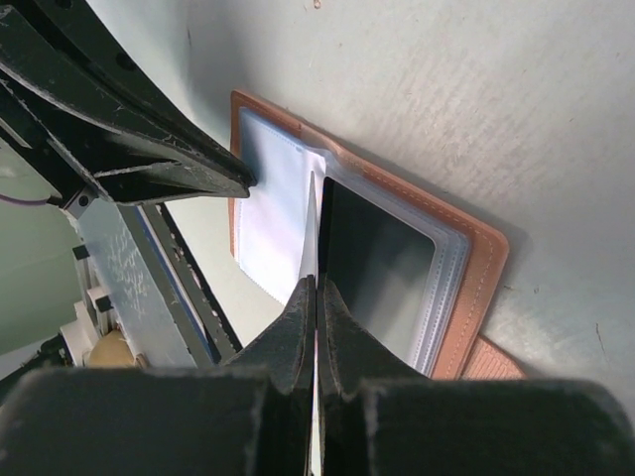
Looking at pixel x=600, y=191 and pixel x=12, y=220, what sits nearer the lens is pixel x=600, y=191.
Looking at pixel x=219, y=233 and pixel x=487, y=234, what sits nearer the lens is pixel x=487, y=234.
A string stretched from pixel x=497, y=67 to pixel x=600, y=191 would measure 4.1 cm.
